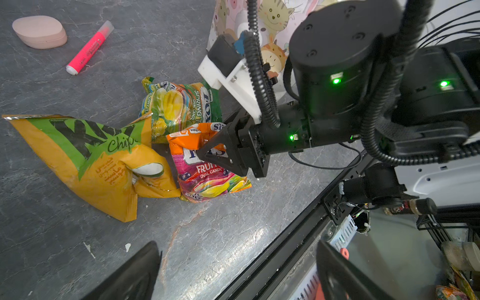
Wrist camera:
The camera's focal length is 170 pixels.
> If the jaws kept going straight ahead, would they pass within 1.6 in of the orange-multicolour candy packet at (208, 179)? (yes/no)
No
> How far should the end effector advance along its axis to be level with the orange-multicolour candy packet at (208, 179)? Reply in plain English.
The orange-multicolour candy packet at (208, 179) is 5.3 in ahead.
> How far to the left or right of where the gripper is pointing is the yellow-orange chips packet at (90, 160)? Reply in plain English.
About 7.1 in to the left.
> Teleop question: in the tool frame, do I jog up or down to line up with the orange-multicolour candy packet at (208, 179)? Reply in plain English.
For pointing at the orange-multicolour candy packet at (208, 179), the required vertical shift in the end effector's frame is down.
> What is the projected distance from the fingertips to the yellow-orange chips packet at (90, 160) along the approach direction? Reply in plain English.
4.5 in.
